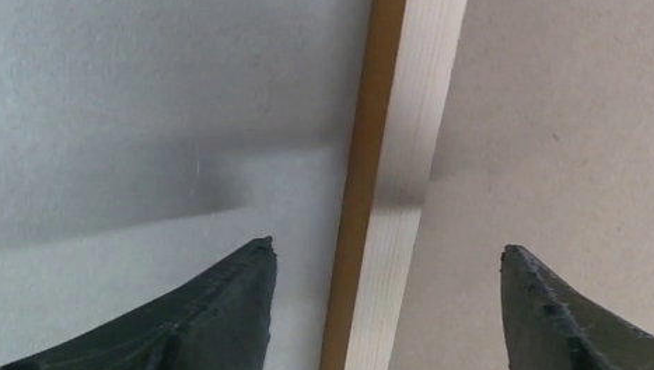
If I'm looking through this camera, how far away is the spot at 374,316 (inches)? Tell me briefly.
Maybe 7.4 in.
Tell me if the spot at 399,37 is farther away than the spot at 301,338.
No.
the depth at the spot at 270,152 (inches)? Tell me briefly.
That's 6.3 in.
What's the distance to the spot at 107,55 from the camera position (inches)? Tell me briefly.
The camera is 5.4 in from the spot at 107,55.
